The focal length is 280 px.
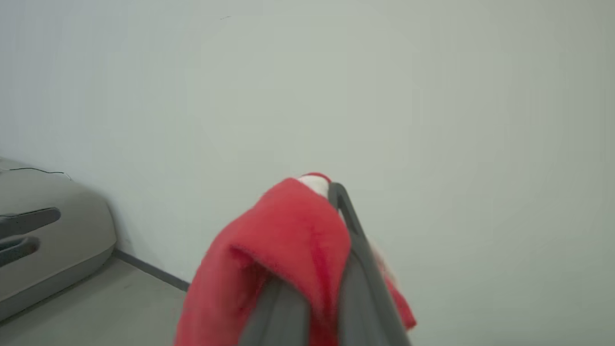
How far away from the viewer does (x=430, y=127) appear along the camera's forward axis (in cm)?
45.1

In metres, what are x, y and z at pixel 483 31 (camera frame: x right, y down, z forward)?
(0.240, -0.193, 0.383)

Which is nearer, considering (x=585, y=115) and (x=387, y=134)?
(x=585, y=115)

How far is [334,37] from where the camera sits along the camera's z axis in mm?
500

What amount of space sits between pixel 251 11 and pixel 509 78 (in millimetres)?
453

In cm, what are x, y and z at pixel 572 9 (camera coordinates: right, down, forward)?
(31.8, -19.6, 32.5)

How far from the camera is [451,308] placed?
1.620ft

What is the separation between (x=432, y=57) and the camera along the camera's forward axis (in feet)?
1.397

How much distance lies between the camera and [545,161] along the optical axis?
376 mm

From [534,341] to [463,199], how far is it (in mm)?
255

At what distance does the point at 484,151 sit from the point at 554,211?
123 millimetres

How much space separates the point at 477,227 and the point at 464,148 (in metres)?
0.128

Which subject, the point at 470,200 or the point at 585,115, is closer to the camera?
the point at 585,115

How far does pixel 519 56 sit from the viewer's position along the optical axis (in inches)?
14.46

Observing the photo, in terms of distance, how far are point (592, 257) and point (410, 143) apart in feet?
0.969

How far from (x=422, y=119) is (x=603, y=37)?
0.748ft

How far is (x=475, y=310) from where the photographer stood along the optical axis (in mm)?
470

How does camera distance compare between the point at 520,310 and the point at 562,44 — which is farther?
the point at 520,310

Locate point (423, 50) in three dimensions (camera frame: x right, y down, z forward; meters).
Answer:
(0.176, -0.185, 0.431)

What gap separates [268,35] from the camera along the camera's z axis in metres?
0.544

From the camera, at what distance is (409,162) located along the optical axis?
483 millimetres
